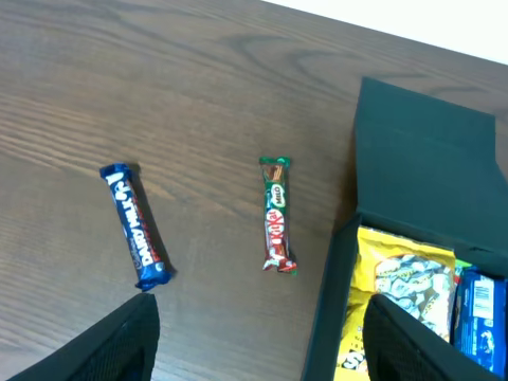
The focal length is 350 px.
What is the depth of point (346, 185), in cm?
42.7
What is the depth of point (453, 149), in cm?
46.1
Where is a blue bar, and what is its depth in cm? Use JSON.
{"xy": [137, 224], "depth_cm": 35.4}
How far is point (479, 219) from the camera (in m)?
0.357
